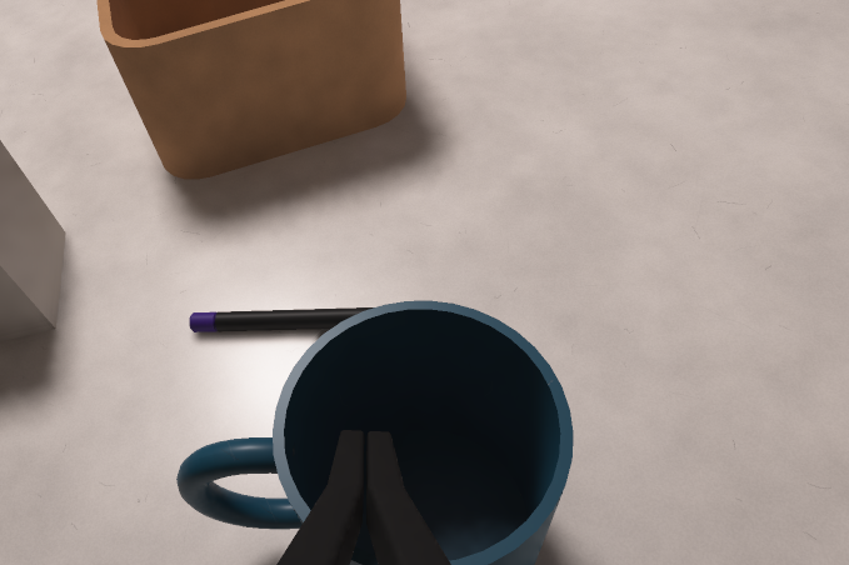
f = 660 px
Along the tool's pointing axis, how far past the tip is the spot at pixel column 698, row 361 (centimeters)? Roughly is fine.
9 centimeters or so.
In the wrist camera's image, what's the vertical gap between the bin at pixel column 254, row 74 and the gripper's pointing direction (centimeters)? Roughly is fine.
Jog 11 centimeters up.
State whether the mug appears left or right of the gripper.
The answer is right.
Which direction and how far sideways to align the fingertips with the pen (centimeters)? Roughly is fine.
Estimate: 4 centimeters left.
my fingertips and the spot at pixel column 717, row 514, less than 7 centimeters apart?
No.
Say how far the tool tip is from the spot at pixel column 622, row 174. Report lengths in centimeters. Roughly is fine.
It measures 22 centimeters.
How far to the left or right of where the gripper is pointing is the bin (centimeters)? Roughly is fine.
About 5 centimeters left.
